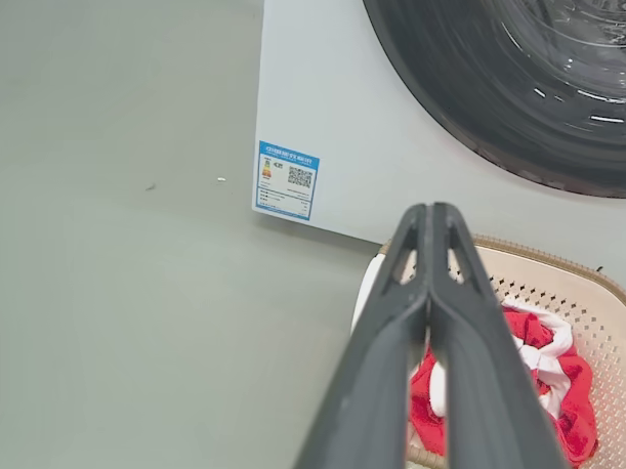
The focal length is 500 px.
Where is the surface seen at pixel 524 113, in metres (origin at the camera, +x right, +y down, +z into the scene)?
(0.189, -0.110, 0.421)

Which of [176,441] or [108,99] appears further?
[108,99]

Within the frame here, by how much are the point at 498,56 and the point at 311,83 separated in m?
0.182

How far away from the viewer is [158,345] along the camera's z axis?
556 millimetres

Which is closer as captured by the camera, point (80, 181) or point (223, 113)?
point (80, 181)

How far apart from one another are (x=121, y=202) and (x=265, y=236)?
0.577 ft

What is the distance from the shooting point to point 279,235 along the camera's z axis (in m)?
0.673

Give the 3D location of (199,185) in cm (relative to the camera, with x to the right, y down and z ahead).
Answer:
(-14.7, -6.6, 70.7)

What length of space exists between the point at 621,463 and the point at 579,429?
1.83 inches

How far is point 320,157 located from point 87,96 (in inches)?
16.24

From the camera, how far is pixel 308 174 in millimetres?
579

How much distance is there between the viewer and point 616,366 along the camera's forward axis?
477mm

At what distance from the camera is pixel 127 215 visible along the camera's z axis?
2.150ft

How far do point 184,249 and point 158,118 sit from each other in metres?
0.246

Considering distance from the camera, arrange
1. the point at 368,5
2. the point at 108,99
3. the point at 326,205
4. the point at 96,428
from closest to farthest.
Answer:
the point at 368,5 < the point at 96,428 < the point at 326,205 < the point at 108,99

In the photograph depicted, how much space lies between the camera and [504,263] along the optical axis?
1.665 ft

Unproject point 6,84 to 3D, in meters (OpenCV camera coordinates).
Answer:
(-0.417, -0.209, 0.768)

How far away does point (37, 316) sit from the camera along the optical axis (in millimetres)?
557

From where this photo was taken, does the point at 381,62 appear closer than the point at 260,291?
Yes

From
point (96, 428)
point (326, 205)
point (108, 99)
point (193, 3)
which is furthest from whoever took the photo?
point (193, 3)

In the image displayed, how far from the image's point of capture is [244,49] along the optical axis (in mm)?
945

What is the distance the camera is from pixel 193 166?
0.728m

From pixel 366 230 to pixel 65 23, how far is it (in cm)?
64.1
